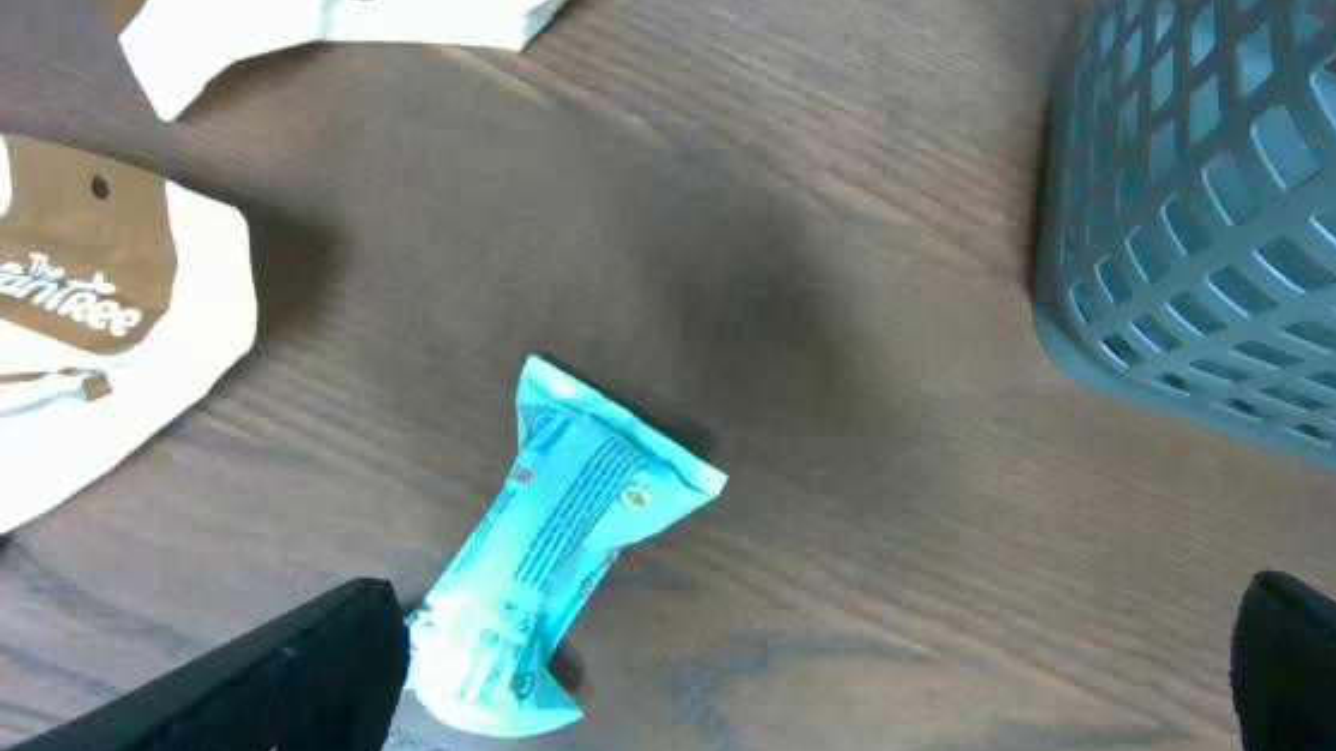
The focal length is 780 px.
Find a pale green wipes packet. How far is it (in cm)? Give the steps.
Location: (605, 481)
Edges: (442, 718), (631, 413)
Size in the image = sqrt((631 - 442)**2 + (718 - 413)**2) = 359 px
Physical size ~ 11.3 cm
Depth = focal length * physical size / size in the image = 780 * 11.3 / 359 = 24.6 cm
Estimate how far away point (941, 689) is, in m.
0.30
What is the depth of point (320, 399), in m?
0.28
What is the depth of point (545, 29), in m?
0.37
